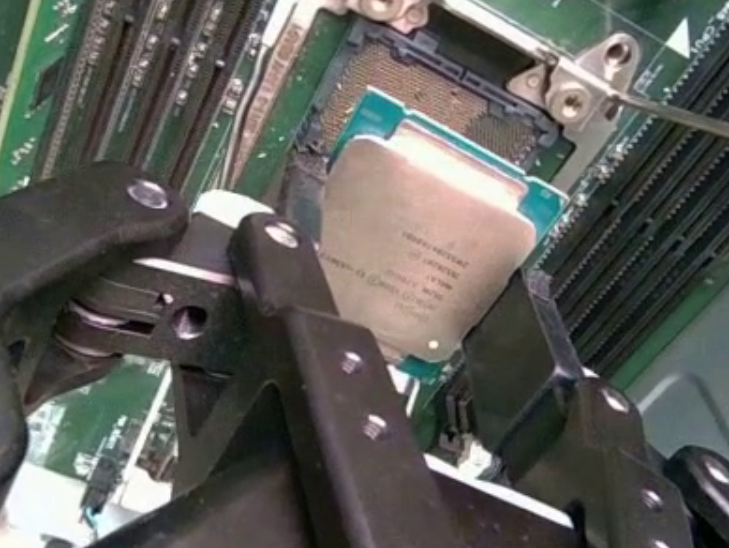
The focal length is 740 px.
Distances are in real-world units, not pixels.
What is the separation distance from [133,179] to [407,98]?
0.075m

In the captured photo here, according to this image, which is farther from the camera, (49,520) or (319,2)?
(49,520)

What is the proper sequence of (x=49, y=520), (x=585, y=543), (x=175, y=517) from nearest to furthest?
(x=175, y=517) → (x=585, y=543) → (x=49, y=520)

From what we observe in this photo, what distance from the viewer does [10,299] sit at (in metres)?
0.074

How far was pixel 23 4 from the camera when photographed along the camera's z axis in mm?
156

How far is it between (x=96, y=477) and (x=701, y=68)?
202mm

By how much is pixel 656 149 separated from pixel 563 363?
2.67 inches

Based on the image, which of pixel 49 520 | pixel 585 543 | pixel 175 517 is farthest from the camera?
pixel 49 520

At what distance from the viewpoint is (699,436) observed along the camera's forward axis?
7.24 inches

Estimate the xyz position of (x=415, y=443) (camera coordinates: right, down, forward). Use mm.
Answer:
(5, 18, 77)

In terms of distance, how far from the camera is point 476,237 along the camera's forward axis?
0.477 feet

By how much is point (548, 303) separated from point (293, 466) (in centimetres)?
8.2

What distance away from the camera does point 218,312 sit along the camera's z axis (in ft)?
0.349

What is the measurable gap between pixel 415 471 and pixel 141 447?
174 millimetres

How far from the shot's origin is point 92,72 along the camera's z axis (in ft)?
0.522

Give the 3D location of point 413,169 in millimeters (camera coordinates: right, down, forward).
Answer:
(9, -19, 138)

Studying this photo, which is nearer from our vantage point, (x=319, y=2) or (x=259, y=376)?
(x=259, y=376)

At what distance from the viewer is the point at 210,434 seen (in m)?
0.098

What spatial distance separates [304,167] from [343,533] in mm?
86

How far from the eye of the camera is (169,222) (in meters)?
0.103

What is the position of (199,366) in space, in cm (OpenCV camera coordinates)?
(-2.5, 1.4, 11.0)

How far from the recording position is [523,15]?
157mm

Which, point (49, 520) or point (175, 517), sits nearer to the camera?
point (175, 517)
